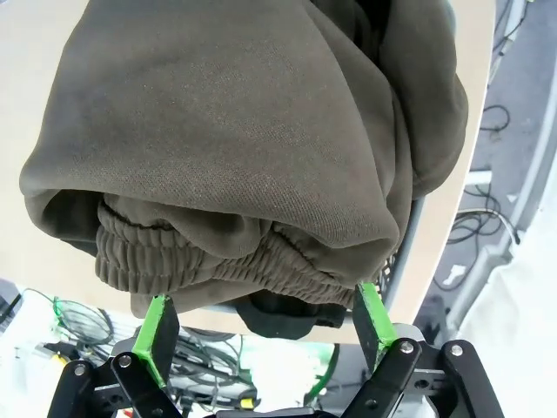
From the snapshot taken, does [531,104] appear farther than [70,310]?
Yes

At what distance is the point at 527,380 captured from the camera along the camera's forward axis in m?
0.954

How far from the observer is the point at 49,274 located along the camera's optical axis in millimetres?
534

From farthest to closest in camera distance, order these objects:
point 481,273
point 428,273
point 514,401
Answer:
point 481,273
point 514,401
point 428,273

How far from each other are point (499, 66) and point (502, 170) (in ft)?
1.594

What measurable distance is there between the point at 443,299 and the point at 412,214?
1.687m

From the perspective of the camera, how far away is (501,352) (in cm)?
119.2

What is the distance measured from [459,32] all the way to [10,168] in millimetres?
682

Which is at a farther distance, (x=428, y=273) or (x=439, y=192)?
(x=428, y=273)

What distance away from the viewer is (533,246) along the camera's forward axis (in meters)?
1.147

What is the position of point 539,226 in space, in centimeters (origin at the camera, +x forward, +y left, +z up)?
(113.0, -123.4, -5.0)

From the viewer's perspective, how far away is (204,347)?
2.654 ft

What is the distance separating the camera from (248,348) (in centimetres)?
78.8

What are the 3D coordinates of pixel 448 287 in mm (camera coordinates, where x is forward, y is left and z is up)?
(1584, -966, -405)

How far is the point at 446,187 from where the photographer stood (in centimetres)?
34.8

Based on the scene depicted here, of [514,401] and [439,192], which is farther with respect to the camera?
[514,401]

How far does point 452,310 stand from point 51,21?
2.090 m

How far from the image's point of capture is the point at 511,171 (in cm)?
119.7

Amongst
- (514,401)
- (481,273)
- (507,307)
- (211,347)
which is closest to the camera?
(211,347)

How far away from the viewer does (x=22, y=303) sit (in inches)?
31.91

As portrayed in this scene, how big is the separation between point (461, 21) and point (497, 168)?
1262 millimetres

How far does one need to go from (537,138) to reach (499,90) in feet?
1.072

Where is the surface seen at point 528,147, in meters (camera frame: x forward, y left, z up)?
(1.117, -1.167, 0.319)
